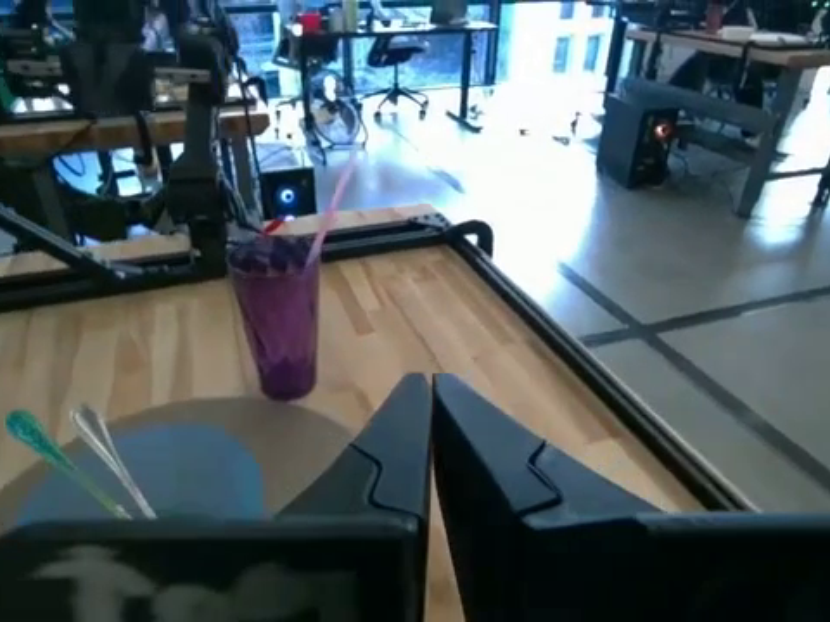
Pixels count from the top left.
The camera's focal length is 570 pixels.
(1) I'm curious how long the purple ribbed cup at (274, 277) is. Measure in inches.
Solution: 6.7in
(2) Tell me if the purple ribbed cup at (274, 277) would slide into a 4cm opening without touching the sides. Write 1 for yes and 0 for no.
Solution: 0
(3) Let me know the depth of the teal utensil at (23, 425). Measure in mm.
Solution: 427mm
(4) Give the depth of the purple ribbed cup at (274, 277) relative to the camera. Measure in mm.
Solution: 508mm
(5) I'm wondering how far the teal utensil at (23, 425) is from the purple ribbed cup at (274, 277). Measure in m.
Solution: 0.227m
